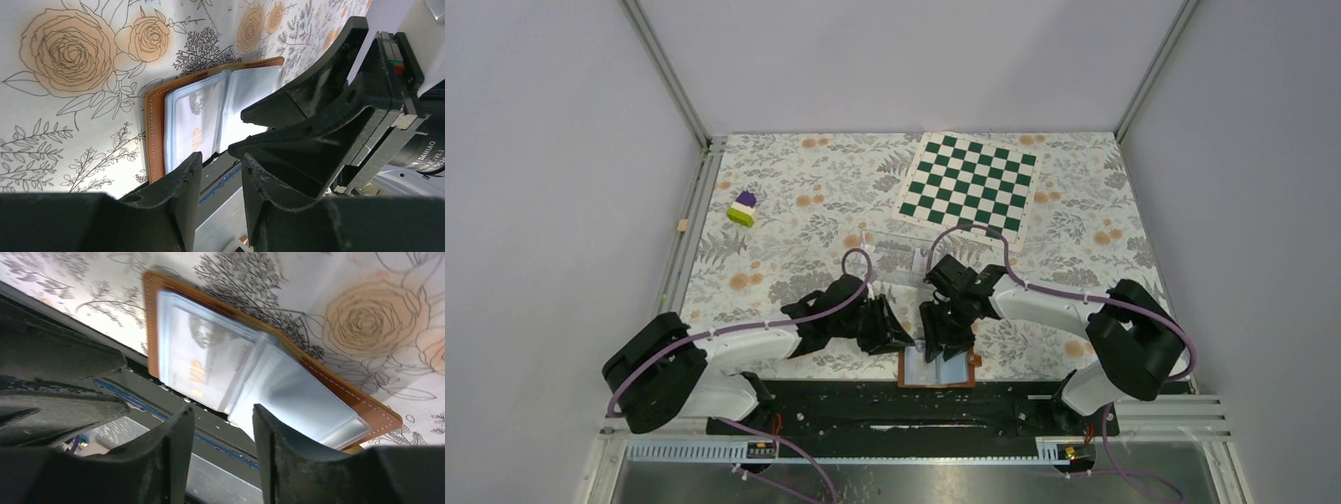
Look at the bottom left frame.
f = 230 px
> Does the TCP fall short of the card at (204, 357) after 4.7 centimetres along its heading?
No
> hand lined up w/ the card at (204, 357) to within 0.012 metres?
No
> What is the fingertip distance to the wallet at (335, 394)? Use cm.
6.8 centimetres, roughly.
